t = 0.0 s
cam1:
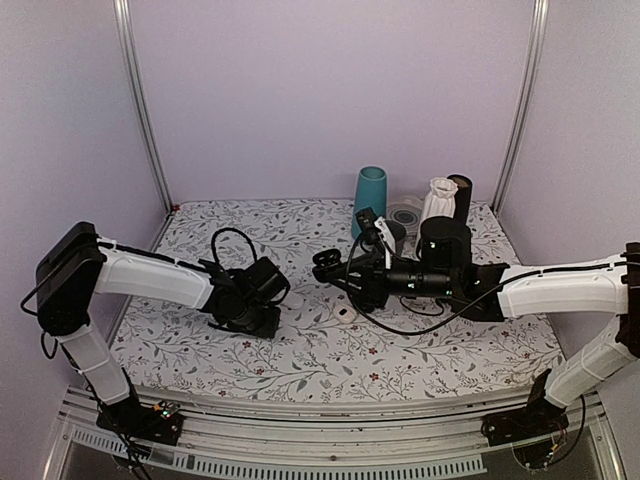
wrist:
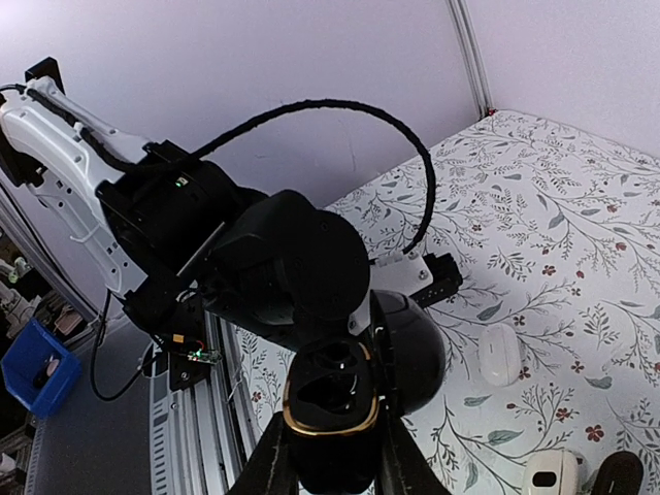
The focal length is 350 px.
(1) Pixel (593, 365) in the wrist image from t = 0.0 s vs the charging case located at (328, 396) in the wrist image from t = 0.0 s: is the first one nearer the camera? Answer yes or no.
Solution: No.
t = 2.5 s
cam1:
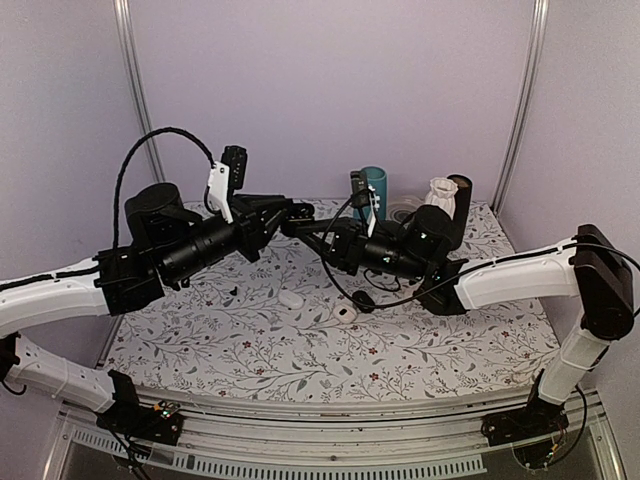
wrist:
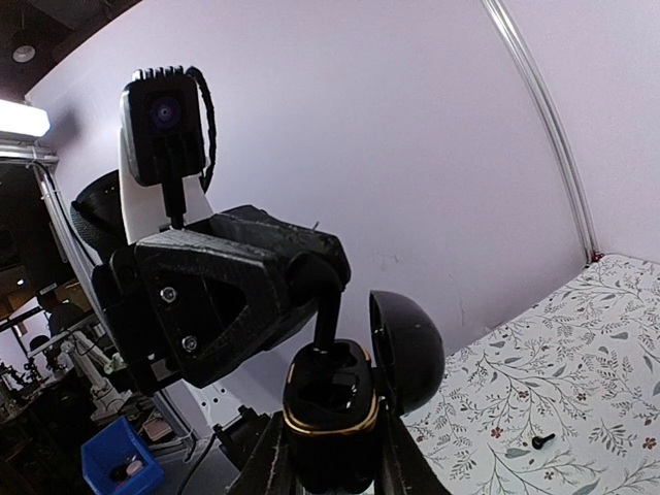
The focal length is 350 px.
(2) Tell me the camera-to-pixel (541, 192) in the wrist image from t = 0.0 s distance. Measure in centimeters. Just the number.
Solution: 45
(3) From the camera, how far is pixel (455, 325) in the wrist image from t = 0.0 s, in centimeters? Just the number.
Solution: 36
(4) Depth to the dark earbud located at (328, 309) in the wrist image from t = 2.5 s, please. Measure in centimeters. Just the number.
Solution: 10
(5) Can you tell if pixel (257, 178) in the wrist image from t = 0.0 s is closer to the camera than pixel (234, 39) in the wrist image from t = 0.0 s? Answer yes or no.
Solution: No.
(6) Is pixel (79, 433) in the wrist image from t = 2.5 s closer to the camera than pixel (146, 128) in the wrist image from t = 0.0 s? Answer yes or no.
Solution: No.
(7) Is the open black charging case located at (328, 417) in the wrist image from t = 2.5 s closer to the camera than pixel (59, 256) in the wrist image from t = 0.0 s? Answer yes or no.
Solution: Yes.
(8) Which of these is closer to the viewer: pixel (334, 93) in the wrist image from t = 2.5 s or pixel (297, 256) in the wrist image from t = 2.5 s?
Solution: pixel (297, 256) in the wrist image from t = 2.5 s
